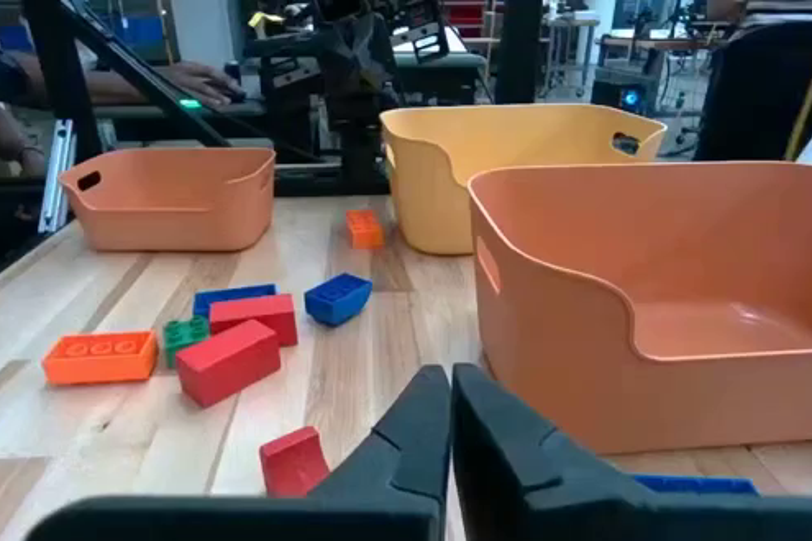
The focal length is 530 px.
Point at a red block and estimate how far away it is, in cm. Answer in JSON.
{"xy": [223, 363], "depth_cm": 33.4}
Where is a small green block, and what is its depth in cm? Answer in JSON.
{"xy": [182, 333], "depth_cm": 37.6}
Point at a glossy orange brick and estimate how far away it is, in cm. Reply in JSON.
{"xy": [364, 230], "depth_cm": 55.7}
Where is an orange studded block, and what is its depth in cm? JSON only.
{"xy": [87, 358], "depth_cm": 34.6}
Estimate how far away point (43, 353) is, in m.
0.390
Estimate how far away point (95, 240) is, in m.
0.550
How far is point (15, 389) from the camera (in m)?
0.353
